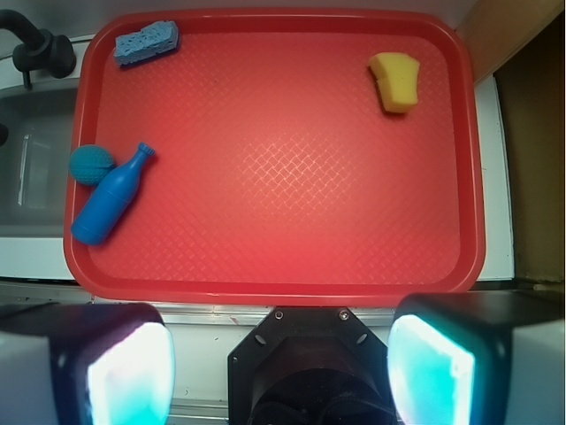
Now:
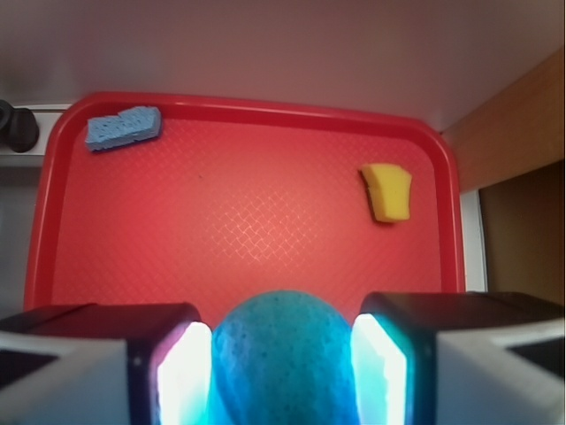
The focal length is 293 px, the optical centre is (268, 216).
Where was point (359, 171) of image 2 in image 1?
[367, 67]
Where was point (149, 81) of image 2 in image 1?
out of view
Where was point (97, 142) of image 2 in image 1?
[124, 55]
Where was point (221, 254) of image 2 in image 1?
[236, 149]
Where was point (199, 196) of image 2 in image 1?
[215, 98]
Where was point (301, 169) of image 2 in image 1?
[309, 68]
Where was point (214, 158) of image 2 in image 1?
[227, 64]
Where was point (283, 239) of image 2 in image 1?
[294, 133]
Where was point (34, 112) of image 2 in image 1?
[72, 44]
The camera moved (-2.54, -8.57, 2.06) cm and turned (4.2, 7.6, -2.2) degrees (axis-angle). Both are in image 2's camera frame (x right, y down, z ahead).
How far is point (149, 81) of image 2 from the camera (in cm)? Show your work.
Same point in image 1: out of view, so can't triangulate
Estimated depth ≈ 27.0 cm
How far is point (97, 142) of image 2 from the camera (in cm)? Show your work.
Same point in image 1: (124, 55)
Lens distortion: too large to triangulate
Estimated depth ≈ 26.5 cm
